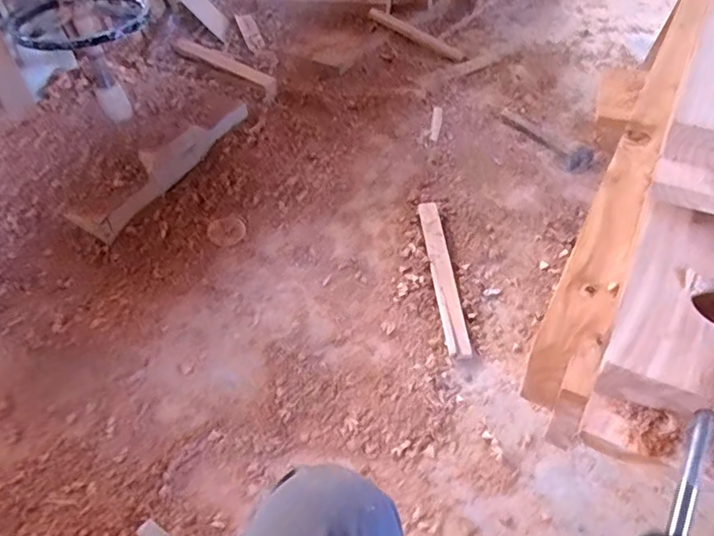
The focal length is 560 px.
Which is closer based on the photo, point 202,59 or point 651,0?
point 202,59

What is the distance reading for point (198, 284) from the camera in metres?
1.295

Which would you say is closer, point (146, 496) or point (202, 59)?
point (146, 496)

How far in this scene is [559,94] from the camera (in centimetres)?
182.9

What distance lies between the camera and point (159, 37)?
80.31 inches

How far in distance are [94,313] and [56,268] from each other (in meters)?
0.172

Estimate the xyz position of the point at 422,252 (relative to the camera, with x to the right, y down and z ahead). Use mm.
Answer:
(152, -36, 1299)

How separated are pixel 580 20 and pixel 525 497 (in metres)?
1.956

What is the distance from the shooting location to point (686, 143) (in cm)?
40.3

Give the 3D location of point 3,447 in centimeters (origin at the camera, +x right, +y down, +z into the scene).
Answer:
(-65.3, 33.2, 103.8)

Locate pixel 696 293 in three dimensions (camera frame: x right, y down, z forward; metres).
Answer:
(0.224, 0.017, 0.371)

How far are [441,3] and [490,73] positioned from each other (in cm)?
51.4

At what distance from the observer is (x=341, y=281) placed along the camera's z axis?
1278 mm

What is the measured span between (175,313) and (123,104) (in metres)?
0.645

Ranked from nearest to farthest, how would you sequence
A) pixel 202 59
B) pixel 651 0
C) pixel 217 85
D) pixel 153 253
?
pixel 153 253 → pixel 217 85 → pixel 202 59 → pixel 651 0

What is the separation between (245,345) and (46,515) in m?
0.445

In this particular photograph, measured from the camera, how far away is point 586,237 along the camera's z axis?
0.490 m

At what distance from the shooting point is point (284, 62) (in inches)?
78.93

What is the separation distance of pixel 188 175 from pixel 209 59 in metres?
0.756

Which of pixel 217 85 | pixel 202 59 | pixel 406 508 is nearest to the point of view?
pixel 406 508

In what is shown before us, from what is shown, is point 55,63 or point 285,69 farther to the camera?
point 285,69

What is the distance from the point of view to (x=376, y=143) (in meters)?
1.676

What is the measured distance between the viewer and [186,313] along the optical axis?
123.8 centimetres
